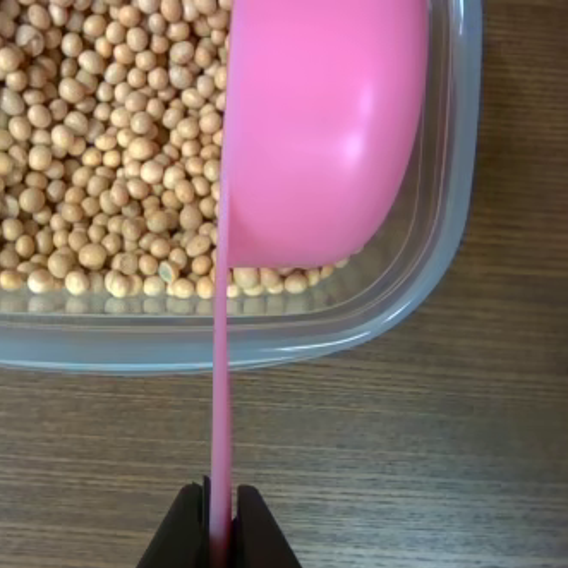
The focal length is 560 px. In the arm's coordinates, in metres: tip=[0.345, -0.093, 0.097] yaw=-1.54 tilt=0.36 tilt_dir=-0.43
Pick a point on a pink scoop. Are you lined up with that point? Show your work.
Pink scoop: pixel (326, 54)
Going straight down, the gripper lands at: (171, 372)
Offset right in the picture ≈ 0.018 m
Offset up in the picture ≈ 0.076 m
Picture right, in the arm's axes = (cos(yaw), sin(yaw)) = (cos(-1.54), sin(-1.54)) = (0.031, -1.000)
Picture up, in the arm's axes = (-sin(yaw), cos(yaw)) = (1.000, 0.031)
Move = offset right × picture right + offset up × picture up = 0.018 × (0.031, -1.000) + 0.076 × (1.000, 0.031) = (0.077, -0.016) m
Target = tip + move = (0.345, -0.093) + (0.077, -0.016) = (0.422, -0.109) m
Distance to move = √(0.077² + (-0.016)²) = 0.079 m
Lined up (within 0.02 m)? 0.079 ≥ 0.02, so no
